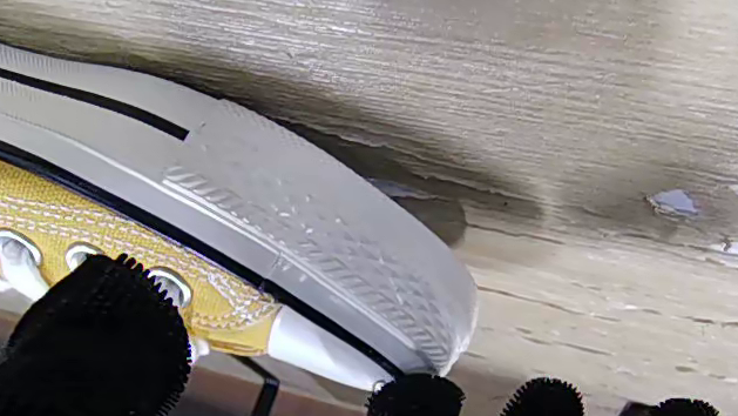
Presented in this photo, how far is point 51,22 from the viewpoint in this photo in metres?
0.157

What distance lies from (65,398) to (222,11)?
8.4 cm

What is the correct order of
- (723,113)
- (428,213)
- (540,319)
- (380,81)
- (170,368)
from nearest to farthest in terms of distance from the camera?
1. (170,368)
2. (723,113)
3. (380,81)
4. (428,213)
5. (540,319)

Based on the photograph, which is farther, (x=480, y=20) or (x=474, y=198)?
(x=474, y=198)

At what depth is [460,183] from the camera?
157 millimetres

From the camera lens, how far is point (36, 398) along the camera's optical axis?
0.225ft

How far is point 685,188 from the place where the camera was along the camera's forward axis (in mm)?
127

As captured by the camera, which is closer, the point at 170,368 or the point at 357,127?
the point at 170,368

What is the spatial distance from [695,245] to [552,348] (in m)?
0.108

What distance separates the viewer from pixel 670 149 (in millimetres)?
119

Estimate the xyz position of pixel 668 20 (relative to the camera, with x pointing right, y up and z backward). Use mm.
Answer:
(43, 27, -95)

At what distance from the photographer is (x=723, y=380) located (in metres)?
0.208

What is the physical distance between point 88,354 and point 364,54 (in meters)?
0.076

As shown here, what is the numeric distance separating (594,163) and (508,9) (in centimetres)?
4.1

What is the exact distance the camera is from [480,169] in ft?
0.485

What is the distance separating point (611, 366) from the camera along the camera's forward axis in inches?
9.23

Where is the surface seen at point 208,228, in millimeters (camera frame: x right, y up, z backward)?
(-31, -5, -129)
